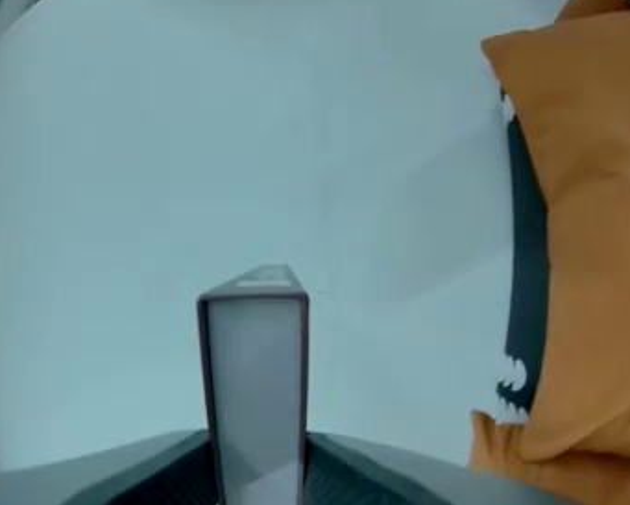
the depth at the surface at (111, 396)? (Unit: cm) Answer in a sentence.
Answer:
In this image, the depth of the surface at (111, 396) is roughly 48 cm.
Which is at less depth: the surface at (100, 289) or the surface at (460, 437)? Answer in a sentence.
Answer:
The surface at (100, 289) and the surface at (460, 437) differ in depth, and the closer of them is the surface at (460, 437).
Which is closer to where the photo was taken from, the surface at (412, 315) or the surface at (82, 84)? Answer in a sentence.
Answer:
Of the surface at (412, 315) and the surface at (82, 84), nearest the camera position is the surface at (412, 315).
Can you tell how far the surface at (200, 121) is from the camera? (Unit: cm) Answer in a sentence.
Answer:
The range from the camera to the surface at (200, 121) is 47 cm.
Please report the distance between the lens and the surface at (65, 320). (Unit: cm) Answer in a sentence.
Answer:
In this image, the depth of the surface at (65, 320) is roughly 50 cm.
